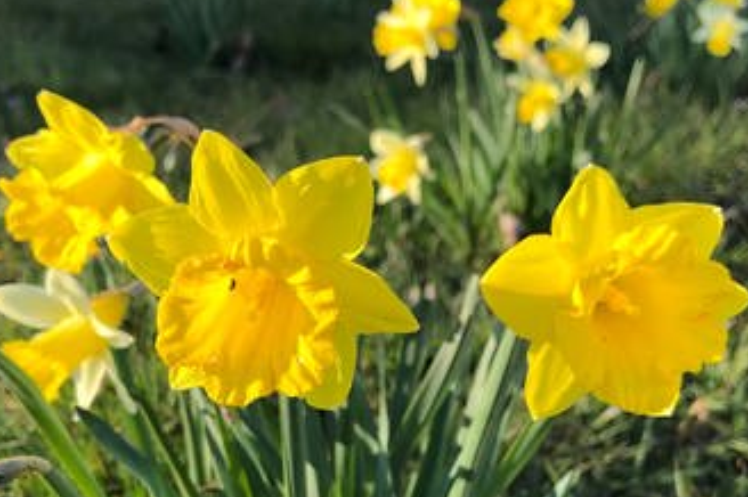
Is the spot at pixel [251, 441] less than 0.3 m out from the lens? Yes or no?
=> No.
0.91 m: is the daffodil petal at [229, 192] farther than that from the camera? Yes or no?
=> No.
Check: the spot at pixel [281, 235] nearer than 0.4 m to camera? Yes or no?
=> No.
Determine whether the spot at pixel [594, 188] is located at a distance greater than 1 m from the camera. Yes or no?
=> No.
From where this photo was taken, how far away is the spot at pixel [174, 329]?
=> 0.501 m.
Length of the straight line joining the daffodil petal at [229, 192] and the spot at pixel [281, 235]?
=> 0.022 m.
I'm wondering how far the spot at pixel [594, 188] is from the spot at pixel [251, 441].
=> 0.182 m.
